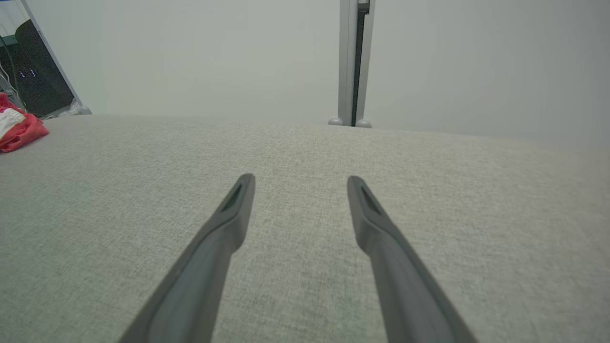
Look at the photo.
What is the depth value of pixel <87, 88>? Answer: Approximately 79.1 centimetres.
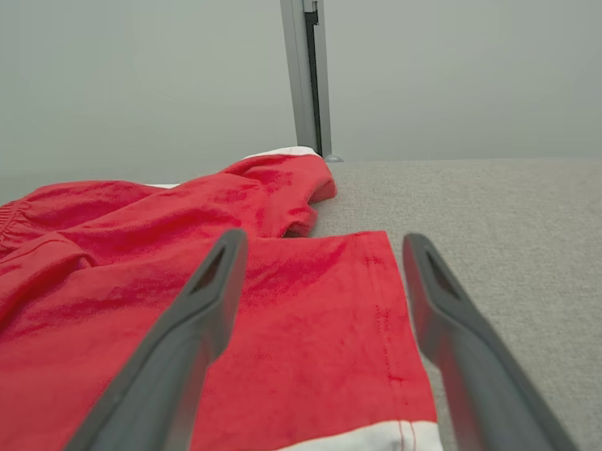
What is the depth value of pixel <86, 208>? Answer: Approximately 32.6 centimetres.
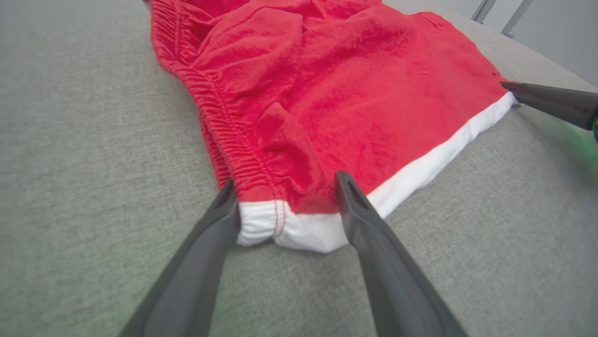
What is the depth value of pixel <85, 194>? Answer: Approximately 9.5 centimetres.
